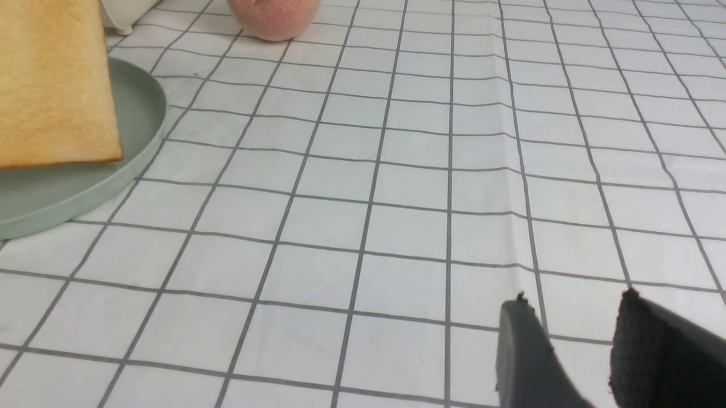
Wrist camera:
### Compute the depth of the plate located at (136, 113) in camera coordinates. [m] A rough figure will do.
It's roughly 0.37 m from the lens.

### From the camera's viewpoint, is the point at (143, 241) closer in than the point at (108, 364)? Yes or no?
No.

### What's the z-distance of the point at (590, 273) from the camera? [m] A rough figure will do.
About 0.28 m from the camera.

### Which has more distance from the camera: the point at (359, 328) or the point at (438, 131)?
Looks like the point at (438, 131).

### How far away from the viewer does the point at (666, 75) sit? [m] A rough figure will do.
About 0.43 m.

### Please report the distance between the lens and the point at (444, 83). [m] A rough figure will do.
The depth is 0.42 m.

